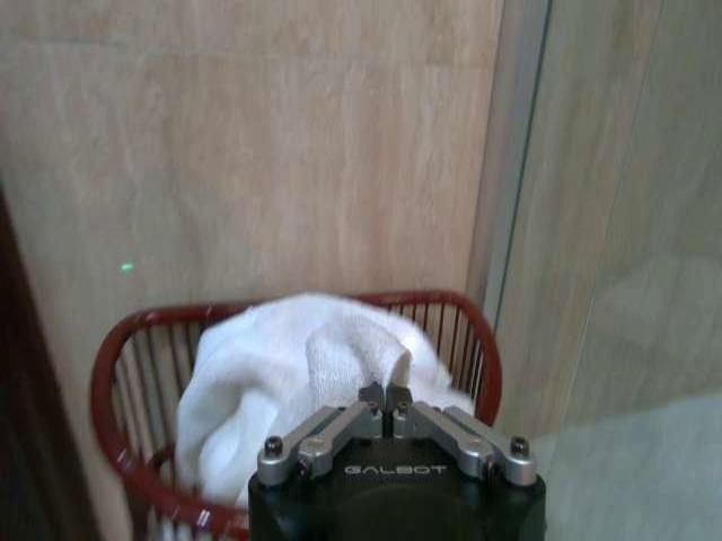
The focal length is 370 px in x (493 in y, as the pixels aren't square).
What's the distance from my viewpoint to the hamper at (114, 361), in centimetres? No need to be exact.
35 cm
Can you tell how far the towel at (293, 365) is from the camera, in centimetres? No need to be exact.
33 cm
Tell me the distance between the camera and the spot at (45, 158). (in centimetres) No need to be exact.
34 cm
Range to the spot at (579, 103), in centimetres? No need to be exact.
37 cm
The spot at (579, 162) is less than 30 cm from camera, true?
no
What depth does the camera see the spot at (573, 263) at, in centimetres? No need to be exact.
39 cm
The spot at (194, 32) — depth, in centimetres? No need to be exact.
35 cm
